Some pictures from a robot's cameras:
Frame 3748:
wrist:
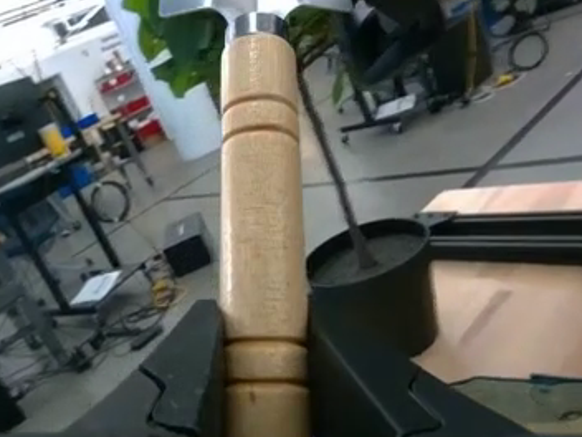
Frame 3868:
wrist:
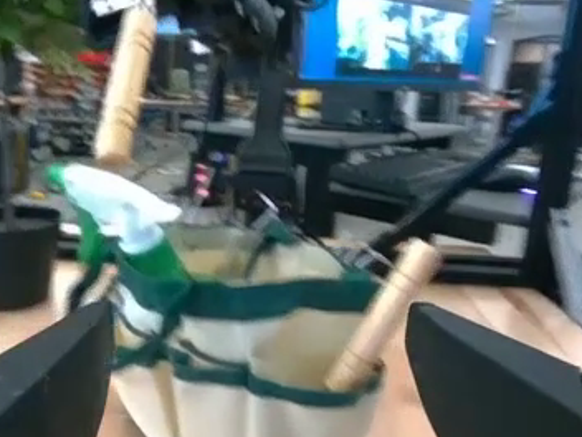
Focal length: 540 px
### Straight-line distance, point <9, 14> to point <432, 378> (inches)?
They're about 18.8 inches apart.

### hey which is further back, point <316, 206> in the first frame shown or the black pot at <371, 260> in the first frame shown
Point <316, 206> in the first frame shown is the farther one.

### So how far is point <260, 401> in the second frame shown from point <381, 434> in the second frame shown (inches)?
Straight line: 7.1 inches.

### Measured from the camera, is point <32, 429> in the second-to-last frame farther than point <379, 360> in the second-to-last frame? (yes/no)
yes

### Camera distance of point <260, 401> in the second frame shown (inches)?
Point <260, 401> in the second frame shown sits about 9.8 inches away.

